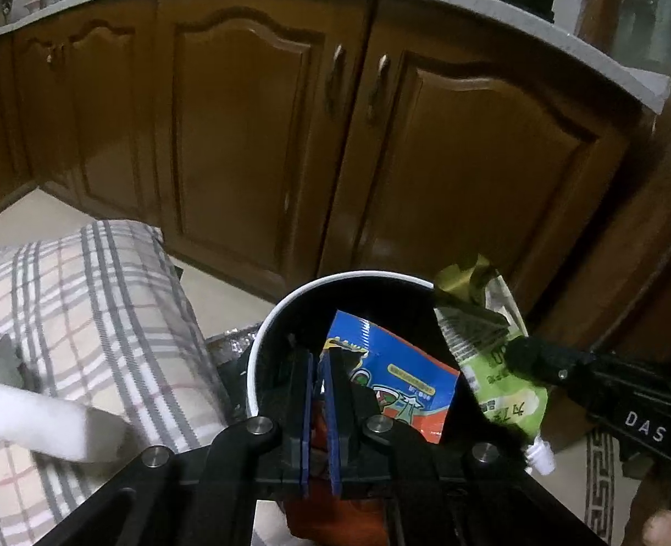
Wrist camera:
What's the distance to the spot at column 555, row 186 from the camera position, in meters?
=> 0.50
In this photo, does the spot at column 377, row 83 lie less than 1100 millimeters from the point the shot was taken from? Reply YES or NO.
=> YES
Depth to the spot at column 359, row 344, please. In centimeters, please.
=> 14
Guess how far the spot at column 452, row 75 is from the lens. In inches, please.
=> 17
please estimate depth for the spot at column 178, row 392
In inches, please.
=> 7
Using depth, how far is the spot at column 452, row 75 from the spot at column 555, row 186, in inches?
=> 10
